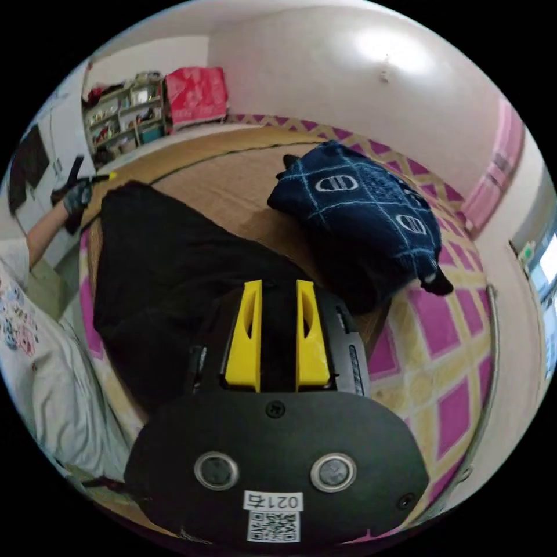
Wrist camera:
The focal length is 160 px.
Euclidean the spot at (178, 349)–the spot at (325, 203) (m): 0.323
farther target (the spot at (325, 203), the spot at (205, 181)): spot at (205, 181)
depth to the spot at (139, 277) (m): 0.249
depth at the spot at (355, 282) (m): 0.228
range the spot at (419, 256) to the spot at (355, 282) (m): 0.111
